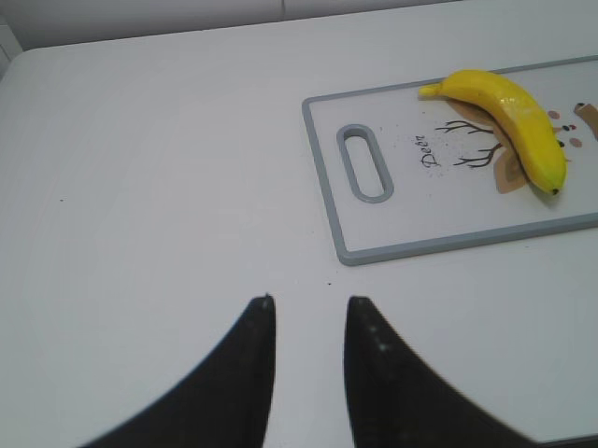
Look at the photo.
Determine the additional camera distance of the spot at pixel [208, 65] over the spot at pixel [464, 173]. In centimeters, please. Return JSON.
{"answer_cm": 15.5}
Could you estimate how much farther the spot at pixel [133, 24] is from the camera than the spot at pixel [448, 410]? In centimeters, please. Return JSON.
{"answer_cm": 60.4}
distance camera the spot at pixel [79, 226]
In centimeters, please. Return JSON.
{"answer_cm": 44.3}
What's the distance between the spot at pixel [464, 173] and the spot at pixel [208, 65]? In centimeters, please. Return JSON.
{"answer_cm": 35.3}
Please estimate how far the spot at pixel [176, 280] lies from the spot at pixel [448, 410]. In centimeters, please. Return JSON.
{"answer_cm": 35.3}
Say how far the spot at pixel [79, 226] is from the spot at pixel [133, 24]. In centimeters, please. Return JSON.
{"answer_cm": 36.9}
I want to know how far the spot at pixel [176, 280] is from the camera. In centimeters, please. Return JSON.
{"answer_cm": 39.7}
